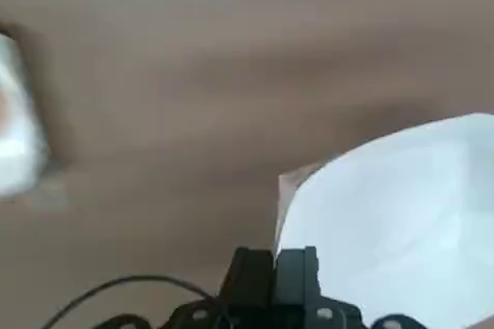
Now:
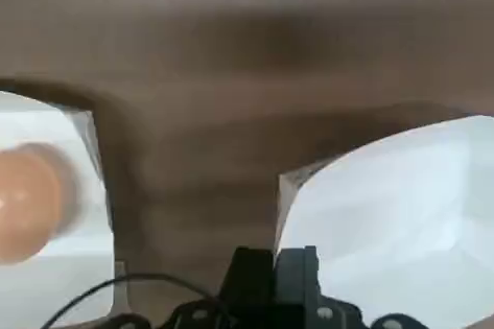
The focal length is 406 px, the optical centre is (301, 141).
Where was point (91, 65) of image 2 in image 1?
out of view
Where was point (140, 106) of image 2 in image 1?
[38, 27]
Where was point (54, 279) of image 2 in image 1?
out of view
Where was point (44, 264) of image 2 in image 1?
out of view
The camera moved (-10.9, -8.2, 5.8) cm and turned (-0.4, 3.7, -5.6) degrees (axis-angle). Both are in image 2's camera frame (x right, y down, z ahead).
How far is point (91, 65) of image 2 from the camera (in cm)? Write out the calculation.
Match in image 1: out of view, so can't triangulate
Estimated depth ~ 19.8 cm
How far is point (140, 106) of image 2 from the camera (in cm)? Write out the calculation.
Match in image 1: (38, 27)
Lens distortion: small
Without the rotation = (38, 27) rotated by (0.4, -3.7, 5.6) degrees = (12, -9)
Disparity in x = 12 - 140 = -128 px
Pixels from centre = 12 - 301 = -289 px
Depth = (focal length * move right - pixels from centre * move ahead) / disparity = (406 * (-10.9) - (-289) * 5.8) / (-128) = (-4425.4 - (-1676.2)) / (-128) = -2749.2 / (-128) = 21.5 cm
